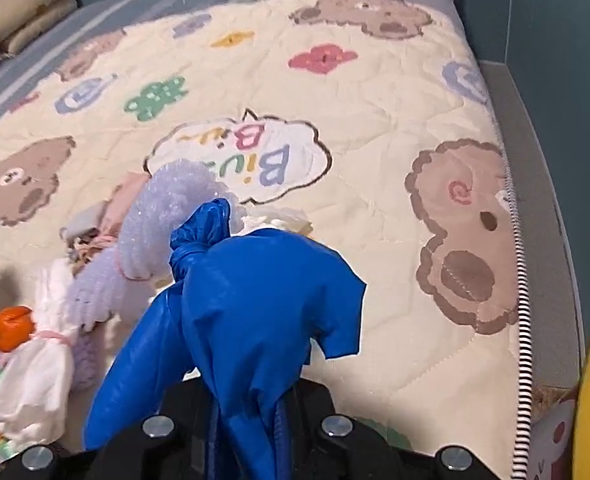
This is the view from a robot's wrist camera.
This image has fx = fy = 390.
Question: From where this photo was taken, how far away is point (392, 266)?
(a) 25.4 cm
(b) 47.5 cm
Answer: (a) 25.4 cm

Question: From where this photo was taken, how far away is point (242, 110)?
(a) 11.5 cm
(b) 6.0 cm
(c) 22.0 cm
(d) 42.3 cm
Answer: (d) 42.3 cm

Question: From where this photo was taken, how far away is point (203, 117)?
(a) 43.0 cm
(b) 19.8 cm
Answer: (a) 43.0 cm

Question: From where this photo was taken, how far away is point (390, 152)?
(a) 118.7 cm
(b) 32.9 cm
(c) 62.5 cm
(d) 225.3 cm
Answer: (b) 32.9 cm

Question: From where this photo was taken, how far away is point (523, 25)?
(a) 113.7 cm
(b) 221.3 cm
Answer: (a) 113.7 cm

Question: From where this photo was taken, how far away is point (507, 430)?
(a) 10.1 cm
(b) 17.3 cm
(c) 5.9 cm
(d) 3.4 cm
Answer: (b) 17.3 cm

